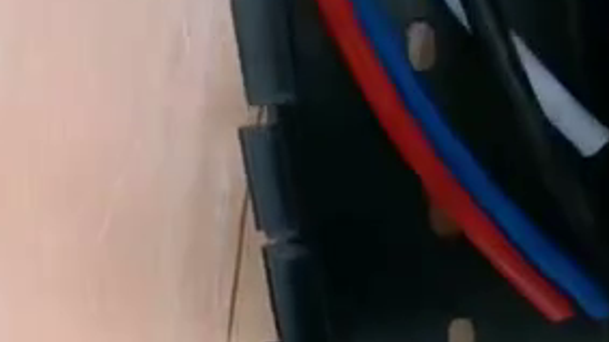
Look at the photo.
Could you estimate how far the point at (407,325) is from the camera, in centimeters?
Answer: I'd estimate 11.7 centimeters.
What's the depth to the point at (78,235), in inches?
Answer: That's 4.8 inches.
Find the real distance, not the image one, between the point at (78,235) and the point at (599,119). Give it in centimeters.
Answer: The distance is about 8.9 centimeters.
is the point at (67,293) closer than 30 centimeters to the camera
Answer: yes
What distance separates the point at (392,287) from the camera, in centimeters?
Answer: About 11.6 centimeters from the camera.
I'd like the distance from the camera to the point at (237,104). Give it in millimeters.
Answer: I'd estimate 120 millimeters.
